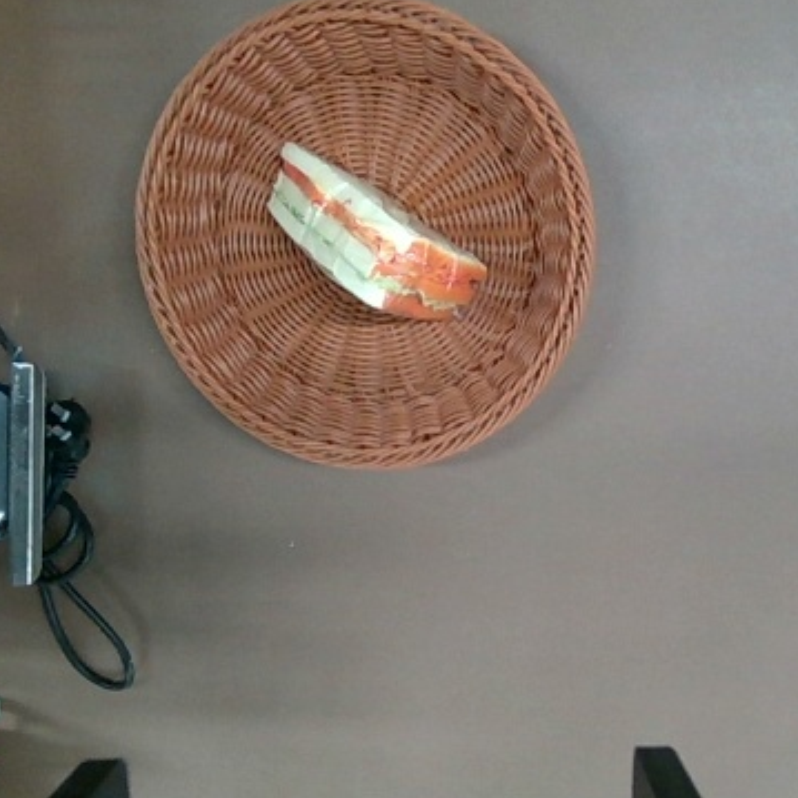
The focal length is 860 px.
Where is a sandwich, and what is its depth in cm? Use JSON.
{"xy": [372, 234], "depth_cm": 48.1}
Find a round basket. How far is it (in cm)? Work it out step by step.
Pixel: (218, 341)
Opposite edges: (136, 232), (594, 232)
Apparent size = 594 - 136 = 458 px
Actual size ≈ 29.2 cm
Depth = focal length · actual size / apparent size = 860 · 29.2 / 458 = 54.8 cm
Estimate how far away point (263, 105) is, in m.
0.561
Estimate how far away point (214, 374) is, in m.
0.572
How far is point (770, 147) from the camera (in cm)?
58.4
